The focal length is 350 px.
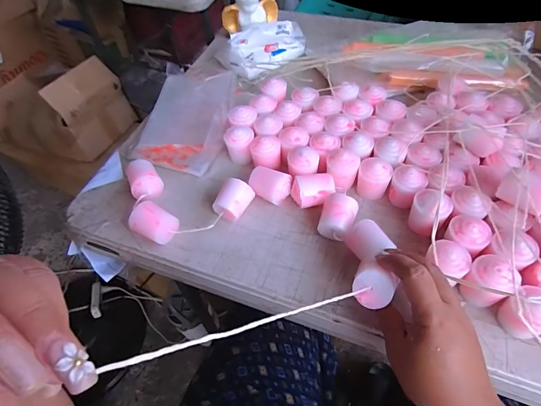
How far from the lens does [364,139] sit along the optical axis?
1.368 feet

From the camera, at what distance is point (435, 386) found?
0.273 m

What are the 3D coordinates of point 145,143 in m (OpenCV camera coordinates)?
(-0.172, -0.081, 0.479)

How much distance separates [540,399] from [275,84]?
1.474ft

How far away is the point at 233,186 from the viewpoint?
399 mm

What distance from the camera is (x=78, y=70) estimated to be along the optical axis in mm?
1102

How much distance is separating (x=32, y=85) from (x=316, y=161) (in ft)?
4.433

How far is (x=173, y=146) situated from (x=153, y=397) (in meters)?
0.820

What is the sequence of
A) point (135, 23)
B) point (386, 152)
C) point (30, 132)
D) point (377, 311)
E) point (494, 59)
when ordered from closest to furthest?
point (377, 311) → point (386, 152) → point (494, 59) → point (30, 132) → point (135, 23)

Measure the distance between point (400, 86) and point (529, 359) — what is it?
378 millimetres

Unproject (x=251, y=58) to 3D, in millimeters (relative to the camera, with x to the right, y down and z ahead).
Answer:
(-31, -236, 569)

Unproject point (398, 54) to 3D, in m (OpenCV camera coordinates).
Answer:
(0.179, -0.208, 0.488)

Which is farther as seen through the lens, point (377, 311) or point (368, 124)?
point (368, 124)

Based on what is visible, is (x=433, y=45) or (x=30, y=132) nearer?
(x=433, y=45)

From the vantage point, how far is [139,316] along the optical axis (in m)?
1.051

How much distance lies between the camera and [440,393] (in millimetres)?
270

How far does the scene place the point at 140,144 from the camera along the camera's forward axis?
0.479m

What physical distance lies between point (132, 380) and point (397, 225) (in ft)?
2.967

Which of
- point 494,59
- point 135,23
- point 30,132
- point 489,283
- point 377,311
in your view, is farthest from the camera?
point 135,23

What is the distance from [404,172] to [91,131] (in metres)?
1.068

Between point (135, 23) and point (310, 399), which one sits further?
point (135, 23)

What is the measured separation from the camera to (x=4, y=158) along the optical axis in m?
1.290

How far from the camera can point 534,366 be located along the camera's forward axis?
29.7 cm
